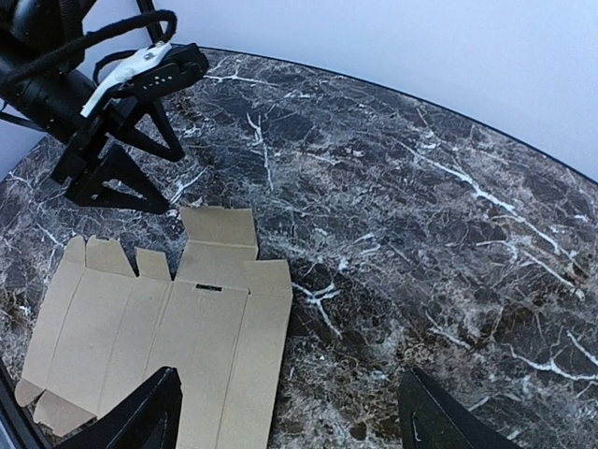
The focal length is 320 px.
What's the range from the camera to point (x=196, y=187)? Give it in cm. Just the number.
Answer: 41.5
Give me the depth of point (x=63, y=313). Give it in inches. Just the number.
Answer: 12.8
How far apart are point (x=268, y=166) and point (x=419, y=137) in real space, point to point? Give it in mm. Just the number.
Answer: 219
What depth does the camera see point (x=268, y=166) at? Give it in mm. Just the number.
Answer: 420
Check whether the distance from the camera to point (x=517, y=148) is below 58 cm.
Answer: yes
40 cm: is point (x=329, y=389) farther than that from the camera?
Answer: no
